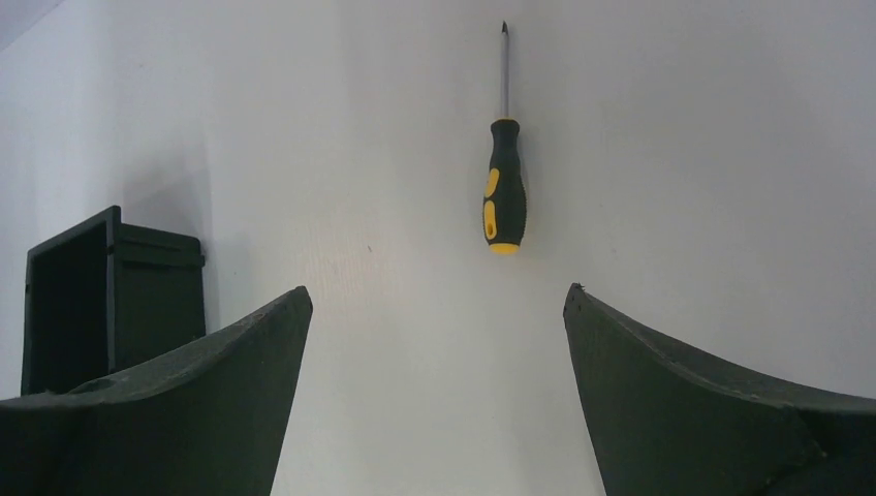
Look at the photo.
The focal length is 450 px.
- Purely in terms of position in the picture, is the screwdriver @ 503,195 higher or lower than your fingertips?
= higher
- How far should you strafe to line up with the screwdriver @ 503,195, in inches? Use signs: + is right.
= 1.5
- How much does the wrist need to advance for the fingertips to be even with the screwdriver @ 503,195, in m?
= 0.102
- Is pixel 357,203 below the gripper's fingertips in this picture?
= no
